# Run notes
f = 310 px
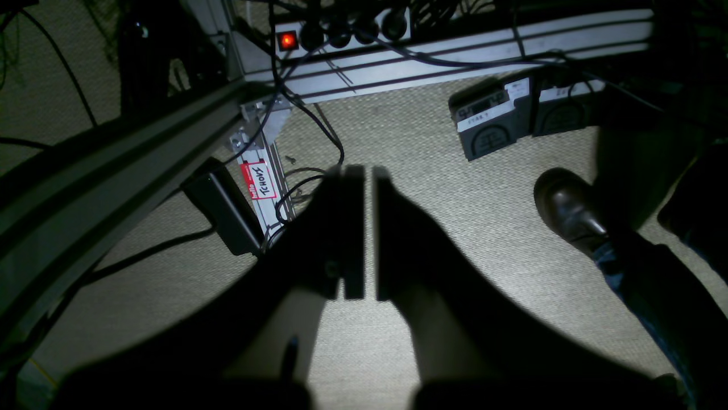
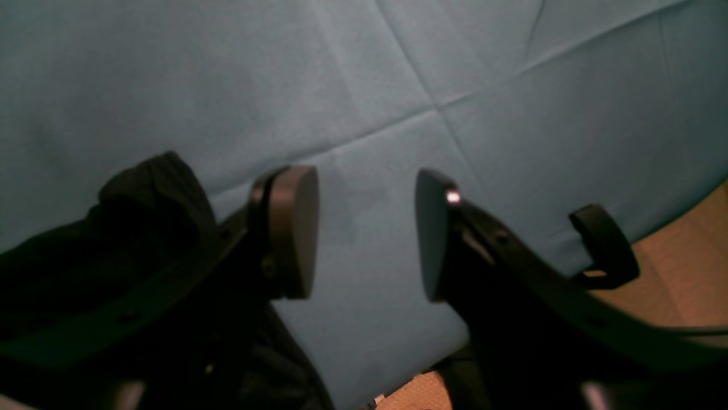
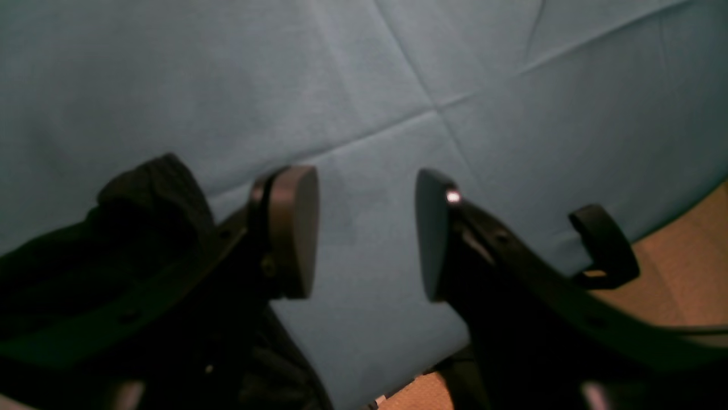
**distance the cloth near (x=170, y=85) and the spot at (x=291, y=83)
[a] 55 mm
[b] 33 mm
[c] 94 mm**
c

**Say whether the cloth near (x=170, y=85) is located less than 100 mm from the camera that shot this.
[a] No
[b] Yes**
a

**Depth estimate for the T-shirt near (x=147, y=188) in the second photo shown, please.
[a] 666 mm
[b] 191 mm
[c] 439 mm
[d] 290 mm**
b

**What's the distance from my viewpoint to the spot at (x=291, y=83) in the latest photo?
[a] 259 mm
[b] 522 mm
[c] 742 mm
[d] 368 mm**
a

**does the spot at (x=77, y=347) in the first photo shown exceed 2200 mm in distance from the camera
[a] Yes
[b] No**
b

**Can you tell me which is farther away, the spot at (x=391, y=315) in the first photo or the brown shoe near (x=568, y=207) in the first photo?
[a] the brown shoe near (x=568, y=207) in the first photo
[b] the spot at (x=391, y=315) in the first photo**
b

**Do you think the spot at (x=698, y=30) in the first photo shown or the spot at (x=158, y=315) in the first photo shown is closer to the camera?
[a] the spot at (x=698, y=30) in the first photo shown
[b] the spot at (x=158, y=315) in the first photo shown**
a

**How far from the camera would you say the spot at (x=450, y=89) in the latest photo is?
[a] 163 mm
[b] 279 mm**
b

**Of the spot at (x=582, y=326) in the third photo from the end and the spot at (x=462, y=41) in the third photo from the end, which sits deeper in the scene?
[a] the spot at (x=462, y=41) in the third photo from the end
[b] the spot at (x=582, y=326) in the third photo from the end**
b

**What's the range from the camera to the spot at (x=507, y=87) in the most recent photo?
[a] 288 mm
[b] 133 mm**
a

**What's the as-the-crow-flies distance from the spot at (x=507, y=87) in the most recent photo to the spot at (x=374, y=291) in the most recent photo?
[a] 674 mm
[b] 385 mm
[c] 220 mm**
c

